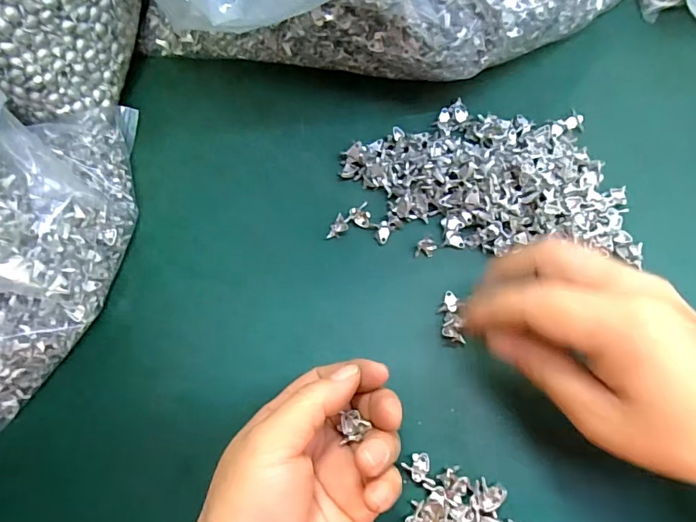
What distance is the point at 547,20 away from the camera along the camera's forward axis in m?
0.283

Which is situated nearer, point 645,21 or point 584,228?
point 584,228

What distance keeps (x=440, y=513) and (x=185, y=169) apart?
0.253 metres

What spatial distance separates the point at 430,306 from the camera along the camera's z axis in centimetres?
27.2

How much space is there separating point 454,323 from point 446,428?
5.7 cm

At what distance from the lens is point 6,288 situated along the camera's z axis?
0.822 feet

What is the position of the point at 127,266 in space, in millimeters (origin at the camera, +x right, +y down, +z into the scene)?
(-136, 3, 285)

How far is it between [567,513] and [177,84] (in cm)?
36.4

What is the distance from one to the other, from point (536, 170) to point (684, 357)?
0.147m

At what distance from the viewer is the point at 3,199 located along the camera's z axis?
25.0cm

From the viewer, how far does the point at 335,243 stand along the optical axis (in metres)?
0.288

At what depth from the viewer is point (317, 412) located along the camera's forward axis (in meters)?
0.203

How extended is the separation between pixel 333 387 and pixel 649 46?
13.00 inches

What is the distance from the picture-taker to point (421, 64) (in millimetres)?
275

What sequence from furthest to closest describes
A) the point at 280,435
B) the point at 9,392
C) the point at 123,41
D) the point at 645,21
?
the point at 645,21
the point at 123,41
the point at 9,392
the point at 280,435

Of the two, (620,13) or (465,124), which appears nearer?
(465,124)

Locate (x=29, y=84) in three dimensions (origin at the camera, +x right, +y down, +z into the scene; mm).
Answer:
(-188, -104, 273)

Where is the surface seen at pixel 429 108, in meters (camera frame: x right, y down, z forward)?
(0.055, -0.104, 0.315)

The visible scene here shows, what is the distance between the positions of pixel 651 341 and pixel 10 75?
347mm

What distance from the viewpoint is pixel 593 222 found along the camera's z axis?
277 mm

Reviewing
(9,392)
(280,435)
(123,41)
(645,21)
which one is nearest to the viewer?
(280,435)

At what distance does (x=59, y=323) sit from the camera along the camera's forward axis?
260 millimetres
